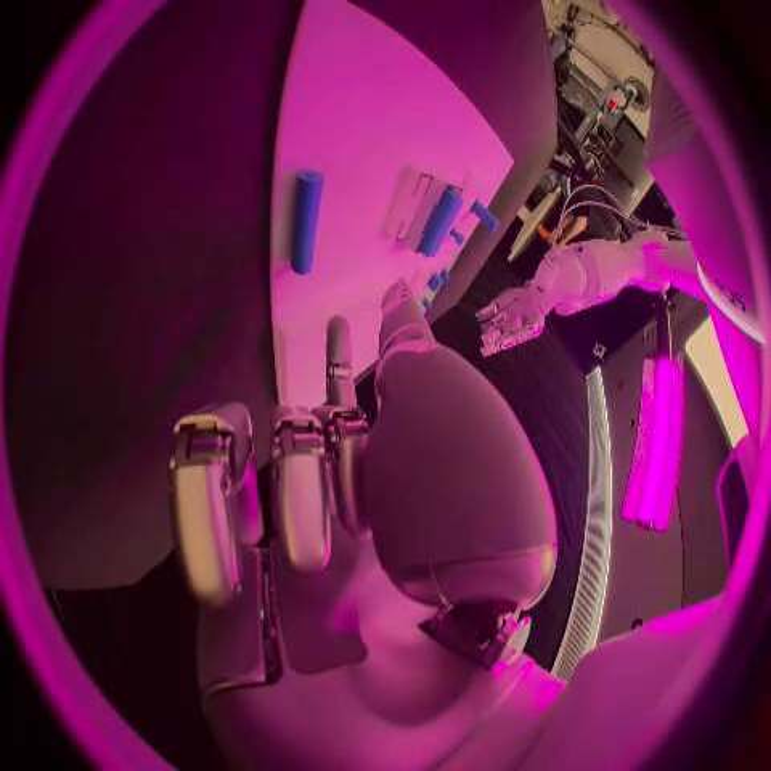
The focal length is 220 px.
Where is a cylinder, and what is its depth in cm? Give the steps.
Location: (307, 220)
Edges: (298, 273), (310, 171)
Size in the image = √((310 − 298)² + (273 − 171)²) = 103 px
True size ≈ 4.8 cm
Depth = focal length × true size / size in the image = 220 × 4.8 / 103 = 10.3 cm
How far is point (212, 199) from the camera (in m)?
0.067
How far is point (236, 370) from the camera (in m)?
0.155
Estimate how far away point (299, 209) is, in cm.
9.4
